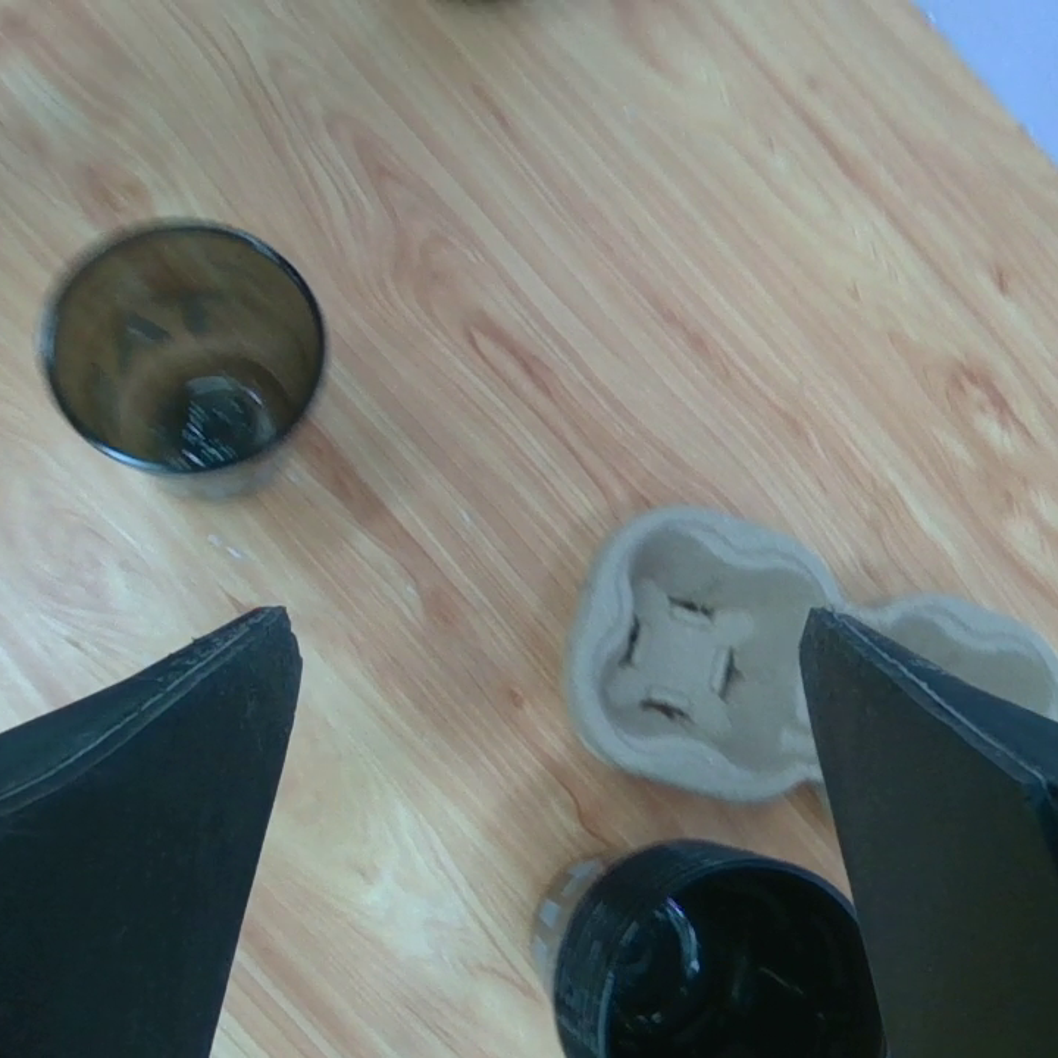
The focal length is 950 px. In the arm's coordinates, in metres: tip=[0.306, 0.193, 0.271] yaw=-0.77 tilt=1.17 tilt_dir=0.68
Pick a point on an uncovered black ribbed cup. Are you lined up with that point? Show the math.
Uncovered black ribbed cup: at (701, 960)
Spot straight below the gripper: (390, 732)
Error right in the picture ≈ 0.101 m
Error up in the picture ≈ -0.079 m
Picture right, in the arm's axes = (cos(yaw), sin(yaw)) = (cos(-0.77), sin(-0.77)) = (0.718, -0.696)
Picture up, in the arm's axes = (-sin(yaw), cos(yaw)) = (0.696, 0.718)
Move = error right × picture right + error up × picture up = 0.101 × (0.718, -0.696) + (-0.079) × (0.696, 0.718) = (0.018, -0.127) m
Goal = tip + move = (0.306, 0.193) + (0.018, -0.127) = (0.324, 0.066) m
Distance to move = √(0.018² + (-0.127)²) = 0.128 m
Lined up (within 0.02 m)? 0.128 ≥ 0.02, so no
